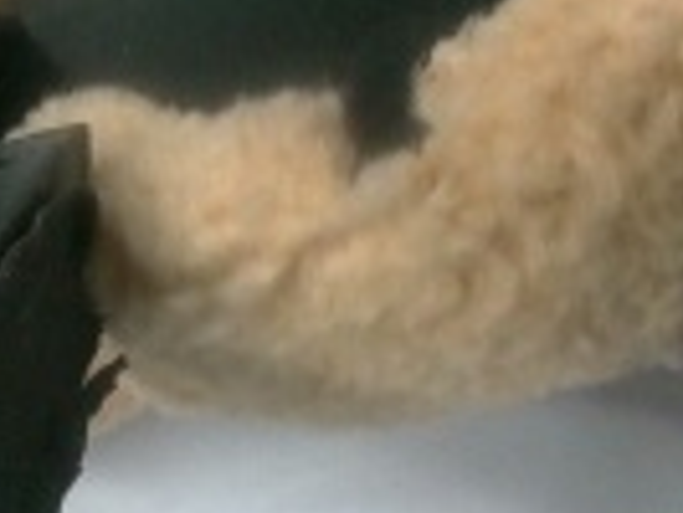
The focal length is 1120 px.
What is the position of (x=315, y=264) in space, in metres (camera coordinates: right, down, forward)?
(-0.002, 0.000, 0.091)

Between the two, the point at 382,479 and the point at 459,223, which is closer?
the point at 459,223

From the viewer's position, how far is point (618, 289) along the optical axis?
0.086m

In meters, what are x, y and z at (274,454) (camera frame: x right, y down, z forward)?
(-0.011, 0.032, 0.186)

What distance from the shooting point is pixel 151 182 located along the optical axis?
0.336 feet

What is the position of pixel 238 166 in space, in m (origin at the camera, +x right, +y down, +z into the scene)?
(-0.009, -0.008, 0.097)

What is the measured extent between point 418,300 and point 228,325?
1.7 centimetres

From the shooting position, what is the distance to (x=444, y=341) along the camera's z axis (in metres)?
0.089

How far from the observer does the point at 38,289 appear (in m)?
0.081

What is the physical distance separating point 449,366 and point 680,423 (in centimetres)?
7.9

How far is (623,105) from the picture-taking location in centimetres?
8.1

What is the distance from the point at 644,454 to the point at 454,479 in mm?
28

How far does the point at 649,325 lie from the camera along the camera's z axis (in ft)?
0.290

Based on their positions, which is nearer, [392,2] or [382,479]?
[392,2]

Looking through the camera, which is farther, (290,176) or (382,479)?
(382,479)

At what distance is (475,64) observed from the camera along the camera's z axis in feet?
0.286

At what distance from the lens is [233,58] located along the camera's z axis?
0.381 feet

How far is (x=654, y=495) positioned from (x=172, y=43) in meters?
0.089

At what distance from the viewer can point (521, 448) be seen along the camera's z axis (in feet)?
0.548

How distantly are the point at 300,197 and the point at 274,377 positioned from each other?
0.051ft
